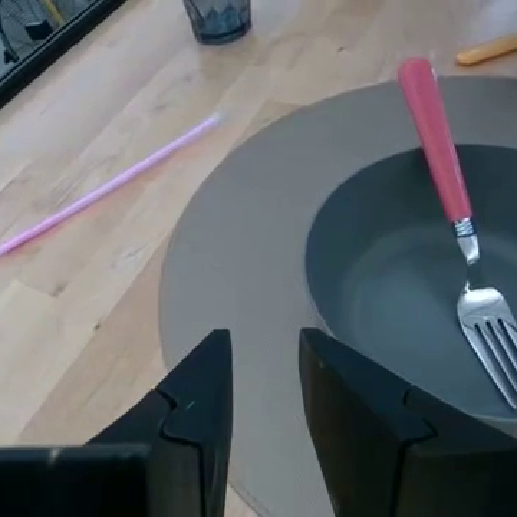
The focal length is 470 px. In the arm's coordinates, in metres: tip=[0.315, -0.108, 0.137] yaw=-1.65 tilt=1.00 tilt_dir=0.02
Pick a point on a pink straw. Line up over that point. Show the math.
Pink straw: at (190, 137)
Going straight down, the gripper lands at: (286, 485)
Error right in the image ≈ -0.061 m
Error up in the image ≈ 0.290 m
Image right, in the arm's axes = (cos(yaw), sin(yaw)) = (cos(-1.65), sin(-1.65)) = (-0.079, -0.997)
Image up, in the arm's axes = (-sin(yaw), cos(yaw)) = (0.997, -0.079)
Move = error right × image right + error up × image up = -0.061 × (-0.079, -0.997) + 0.290 × (0.997, -0.079) = (0.294, 0.038) m
New position = tip + move = (0.315, -0.108) + (0.294, 0.038) = (0.609, -0.070) m
Length of the move = √(0.294² + 0.038²) = 0.296 m
Lined up already (within 0.02 m)? 0.296 ≥ 0.02, so no
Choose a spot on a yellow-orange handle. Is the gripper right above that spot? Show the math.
Yellow-orange handle: at (509, 43)
Going straight down, the gripper lands at: (286, 485)
Error right in the image ≈ 0.218 m
Error up in the image ≈ 0.335 m
Image right, in the arm's axes = (cos(yaw), sin(yaw)) = (cos(-1.65), sin(-1.65)) = (-0.079, -0.997)
Image up, in the arm's axes = (-sin(yaw), cos(yaw)) = (0.997, -0.079)
Move = error right × image right + error up × image up = 0.218 × (-0.079, -0.997) + 0.335 × (0.997, -0.079) = (0.317, -0.244) m
New position = tip + move = (0.315, -0.108) + (0.317, -0.244) = (0.632, -0.352) m
Length of the move = √(0.317² + (-0.244)²) = 0.400 m
Lined up (within 0.02 m)? 0.400 ≥ 0.02, so no
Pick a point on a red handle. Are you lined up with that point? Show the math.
Red handle: at (417, 72)
Going straight down, the gripper lands at: (286, 485)
Error right in the image ≈ 0.091 m
Error up in the image ≈ 0.189 m
Image right, in the arm's axes = (cos(yaw), sin(yaw)) = (cos(-1.65), sin(-1.65)) = (-0.079, -0.997)
Image up, in the arm's axes = (-sin(yaw), cos(yaw)) = (0.997, -0.079)
Move = error right × image right + error up × image up = 0.091 × (-0.079, -0.997) + 0.189 × (0.997, -0.079) = (0.181, -0.106) m
New position = tip + move = (0.315, -0.108) + (0.181, -0.106) = (0.496, -0.214) m
Length of the move = √(0.181² + (-0.106)²) = 0.210 m
Lined up (within 0.02 m)? 0.210 ≥ 0.02, so no
